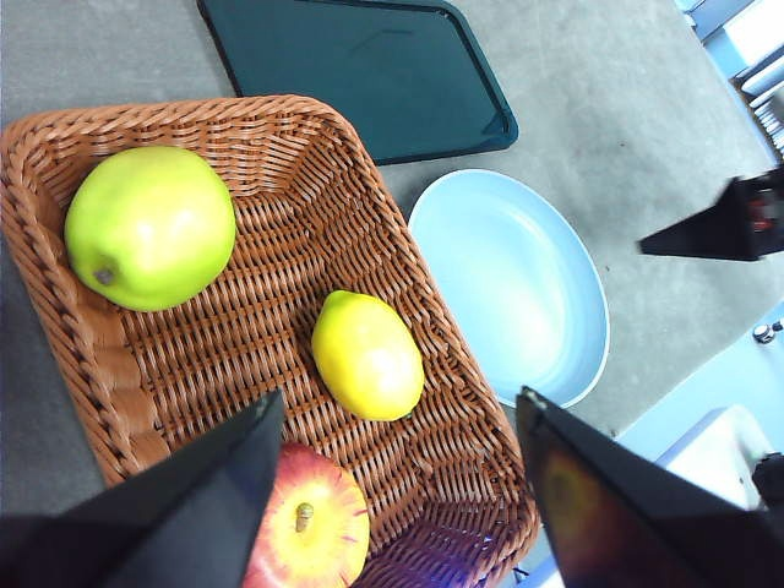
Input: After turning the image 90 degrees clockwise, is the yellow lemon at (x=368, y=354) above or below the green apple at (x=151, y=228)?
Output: below
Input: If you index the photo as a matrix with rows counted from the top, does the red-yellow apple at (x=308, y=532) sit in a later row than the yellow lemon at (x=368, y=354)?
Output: yes
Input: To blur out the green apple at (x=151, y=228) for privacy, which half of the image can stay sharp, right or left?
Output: right
